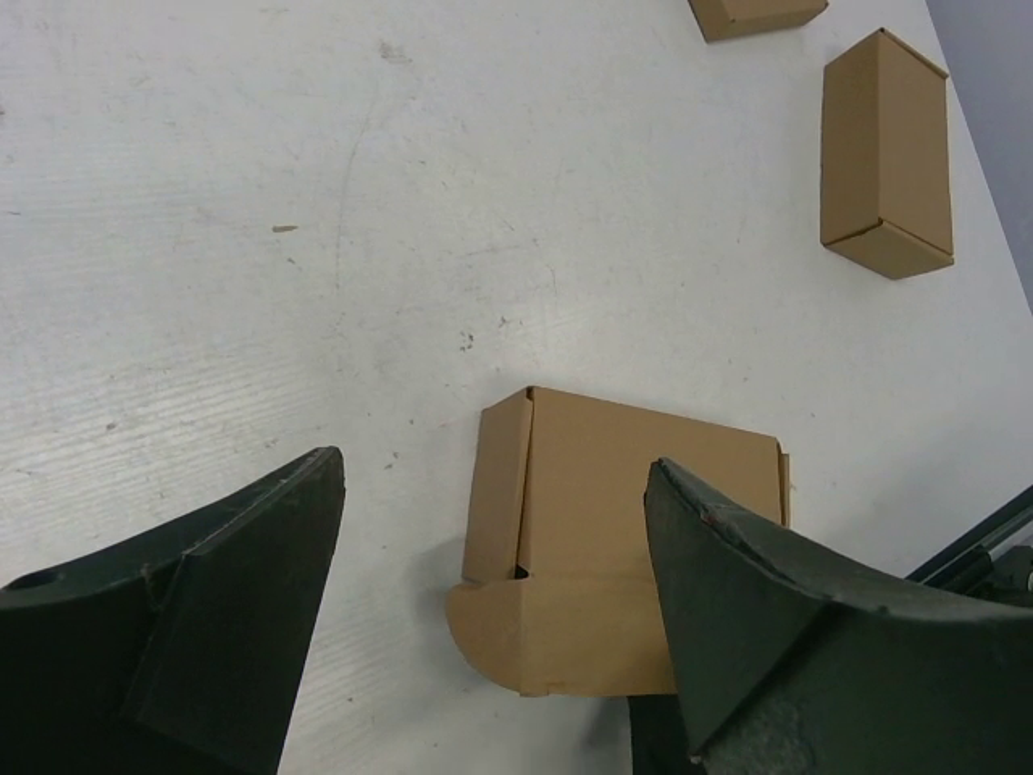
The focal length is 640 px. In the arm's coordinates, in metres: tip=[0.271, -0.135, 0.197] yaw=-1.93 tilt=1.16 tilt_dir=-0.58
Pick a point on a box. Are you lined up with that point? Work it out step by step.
Box: pixel (554, 609)
Spot straight below the gripper: (335, 502)
Offset right in the picture: about 0.084 m
Offset up in the picture: about -0.047 m
Picture right, in the arm's axes = (cos(yaw), sin(yaw)) = (cos(-1.93), sin(-1.93)) = (-0.352, -0.936)
Picture up, in the arm's axes = (-sin(yaw), cos(yaw)) = (0.936, -0.352)
Move = offset right * picture right + offset up * picture up = 0.084 * (-0.352, -0.936) + (-0.047) * (0.936, -0.352) = (-0.074, -0.062) m
New position = tip + move = (0.271, -0.135) + (-0.074, -0.062) = (0.197, -0.197) m
Length of the move = sqrt((-0.074)^2 + (-0.062)^2) = 0.097 m
Lined up (within 0.02 m)? 0.097 >= 0.02, so no
